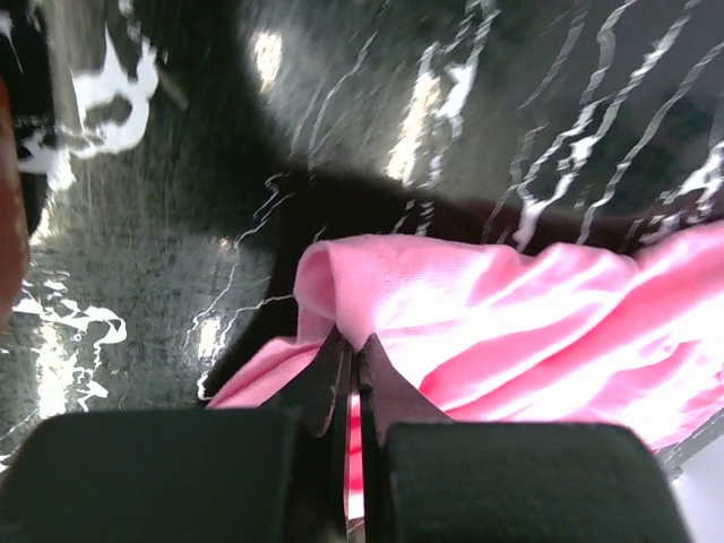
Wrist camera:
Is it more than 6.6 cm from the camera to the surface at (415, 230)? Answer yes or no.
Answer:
yes
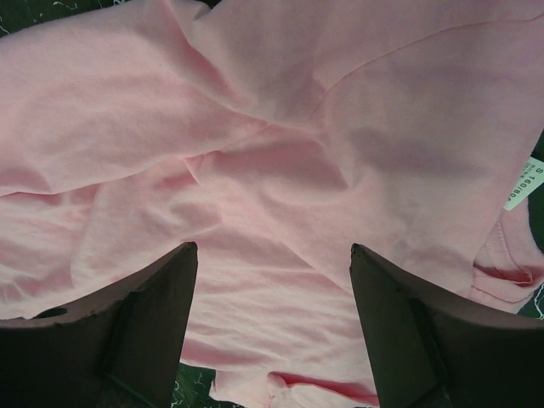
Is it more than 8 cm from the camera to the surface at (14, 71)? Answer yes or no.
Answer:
yes
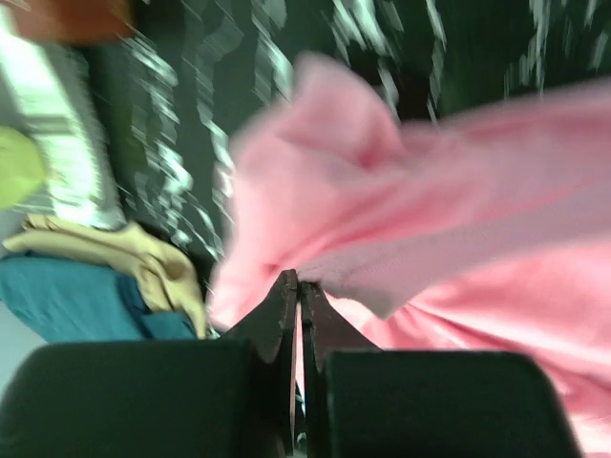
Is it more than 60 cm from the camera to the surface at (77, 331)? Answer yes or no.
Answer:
no
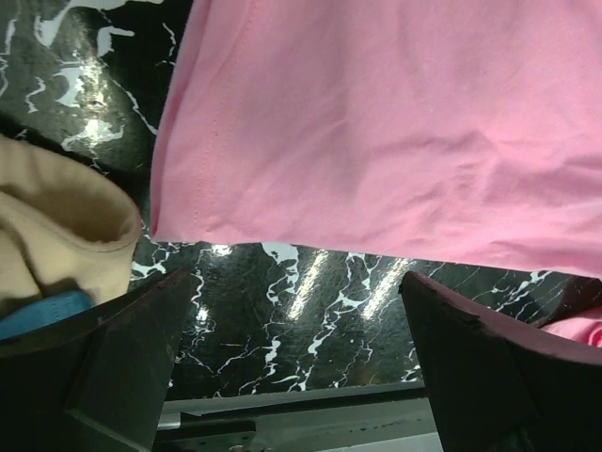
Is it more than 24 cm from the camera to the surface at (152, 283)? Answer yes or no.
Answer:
no
